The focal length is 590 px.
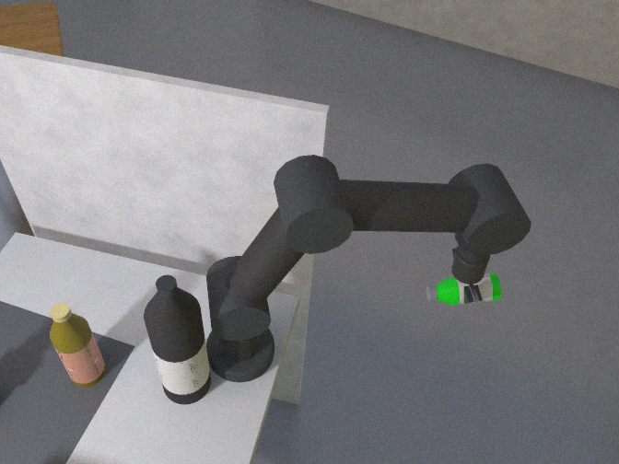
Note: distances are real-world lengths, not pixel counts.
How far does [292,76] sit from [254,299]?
205.2 centimetres

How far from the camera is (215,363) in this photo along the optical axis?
1086 mm

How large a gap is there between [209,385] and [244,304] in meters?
0.236

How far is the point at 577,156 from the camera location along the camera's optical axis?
2547 millimetres

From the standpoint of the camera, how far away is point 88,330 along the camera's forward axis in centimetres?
99.3

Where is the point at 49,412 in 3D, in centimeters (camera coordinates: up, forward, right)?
(-32.0, 104.0, -46.1)

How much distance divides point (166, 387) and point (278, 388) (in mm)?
698

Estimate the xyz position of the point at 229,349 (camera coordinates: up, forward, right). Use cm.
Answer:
(-21.1, 106.5, -14.3)

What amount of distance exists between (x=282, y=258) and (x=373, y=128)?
1.811 m

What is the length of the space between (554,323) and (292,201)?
1.473 m

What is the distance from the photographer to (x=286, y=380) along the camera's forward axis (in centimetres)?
164.6

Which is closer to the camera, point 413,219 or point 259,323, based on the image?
point 413,219

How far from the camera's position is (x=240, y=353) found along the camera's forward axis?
1072 millimetres

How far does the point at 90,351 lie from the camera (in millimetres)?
1014

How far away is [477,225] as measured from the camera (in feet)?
2.886

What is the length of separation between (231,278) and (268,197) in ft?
0.727

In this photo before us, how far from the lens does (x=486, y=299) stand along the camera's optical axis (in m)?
1.107

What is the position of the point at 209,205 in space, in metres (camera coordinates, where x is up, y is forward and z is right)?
(0.052, 1.174, -0.199)

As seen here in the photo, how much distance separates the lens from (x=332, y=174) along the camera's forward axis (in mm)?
853
